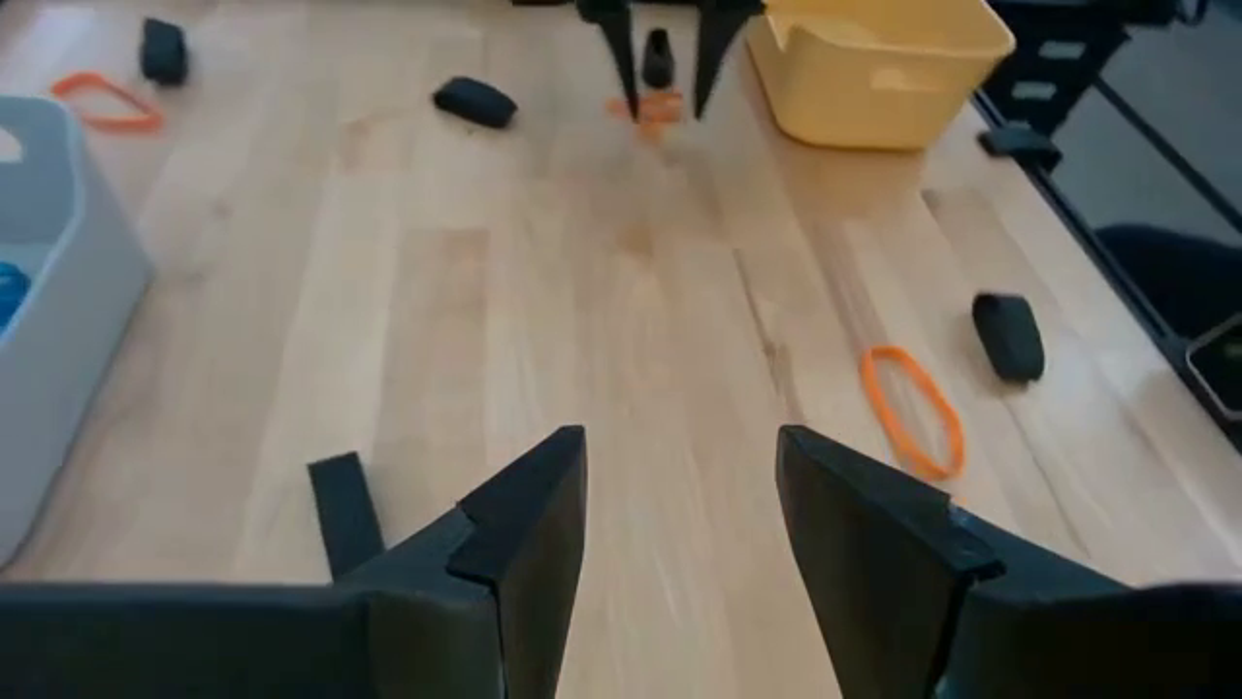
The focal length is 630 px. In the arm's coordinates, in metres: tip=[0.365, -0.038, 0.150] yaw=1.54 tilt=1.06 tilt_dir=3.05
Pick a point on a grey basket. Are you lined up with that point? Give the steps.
Grey basket: pixel (66, 235)
Going straight down, the gripper lands at: (613, 684)
Error right in the picture ≈ -0.228 m
Error up in the picture ≈ 0.142 m
Picture right, in the arm's axes = (cos(yaw), sin(yaw)) = (cos(1.54), sin(1.54)) = (0.031, 1.000)
Picture up, in the arm's axes = (-sin(yaw), cos(yaw)) = (-1.000, 0.031)
Move = error right · picture right + error up · picture up = -0.228 · (0.031, 1.000) + 0.142 · (-1.000, 0.031) = (-0.149, -0.224) m
Target = tip + move = (0.365, -0.038) + (-0.149, -0.224) = (0.216, -0.262) m
Distance to move = √((-0.149)² + (-0.224)²) = 0.269 m
Lined up (within 0.02 m)? 0.269 ≥ 0.02, so no
